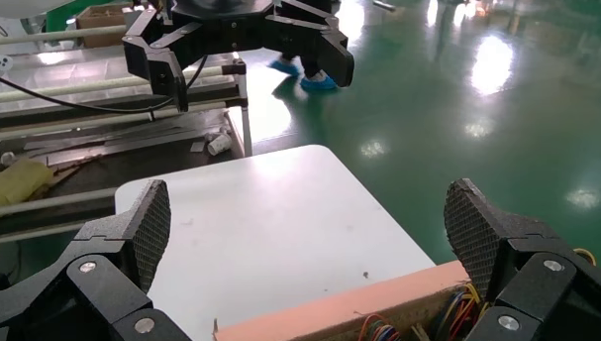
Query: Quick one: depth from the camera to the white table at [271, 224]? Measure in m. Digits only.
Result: 0.858
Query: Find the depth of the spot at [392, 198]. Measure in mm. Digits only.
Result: 2172
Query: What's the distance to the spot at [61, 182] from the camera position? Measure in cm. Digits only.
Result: 157.2
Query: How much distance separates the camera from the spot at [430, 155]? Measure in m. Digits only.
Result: 2.497
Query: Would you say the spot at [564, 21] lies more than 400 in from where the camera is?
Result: no
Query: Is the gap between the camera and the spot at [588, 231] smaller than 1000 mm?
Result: no
